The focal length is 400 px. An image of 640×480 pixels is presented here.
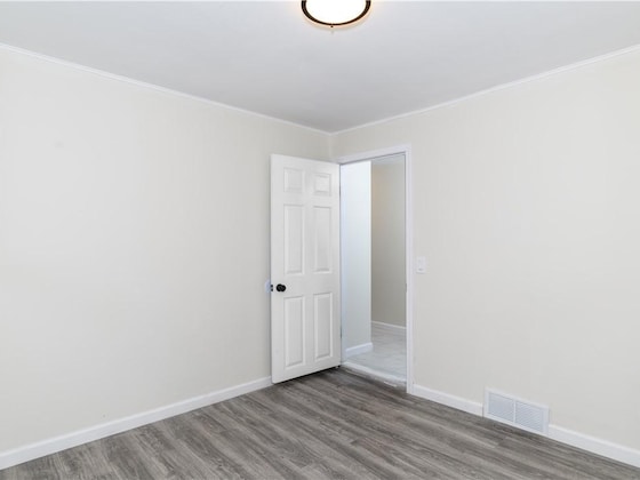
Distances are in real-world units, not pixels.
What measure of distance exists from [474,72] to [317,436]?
271 centimetres

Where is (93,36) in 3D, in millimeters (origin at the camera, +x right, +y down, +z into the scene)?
(-1276, -1148, 2242)

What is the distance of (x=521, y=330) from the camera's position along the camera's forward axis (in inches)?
112

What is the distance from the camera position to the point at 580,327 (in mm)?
2592

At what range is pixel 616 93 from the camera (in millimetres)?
2445

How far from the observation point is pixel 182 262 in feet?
10.2

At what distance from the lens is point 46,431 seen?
8.22 feet

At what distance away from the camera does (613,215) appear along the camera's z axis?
2457mm

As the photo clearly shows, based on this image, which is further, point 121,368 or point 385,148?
point 385,148

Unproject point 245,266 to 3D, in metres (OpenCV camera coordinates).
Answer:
(-0.66, 0.24, 3.53)

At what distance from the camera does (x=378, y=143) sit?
380 cm

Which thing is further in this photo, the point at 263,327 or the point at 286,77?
the point at 263,327

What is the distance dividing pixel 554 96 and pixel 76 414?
12.5ft

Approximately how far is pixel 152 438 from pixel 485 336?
250cm

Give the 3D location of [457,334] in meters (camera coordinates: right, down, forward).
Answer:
(1.11, 0.76, 3.21)

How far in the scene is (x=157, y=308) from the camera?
2986 mm

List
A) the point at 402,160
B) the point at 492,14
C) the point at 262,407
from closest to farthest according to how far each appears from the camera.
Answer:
the point at 492,14 → the point at 262,407 → the point at 402,160

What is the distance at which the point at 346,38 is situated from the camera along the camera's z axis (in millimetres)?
2252

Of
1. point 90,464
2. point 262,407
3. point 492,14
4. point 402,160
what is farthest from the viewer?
point 402,160

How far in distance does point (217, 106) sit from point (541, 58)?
239cm

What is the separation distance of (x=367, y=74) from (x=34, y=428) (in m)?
3.12

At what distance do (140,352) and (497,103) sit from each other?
3.22m
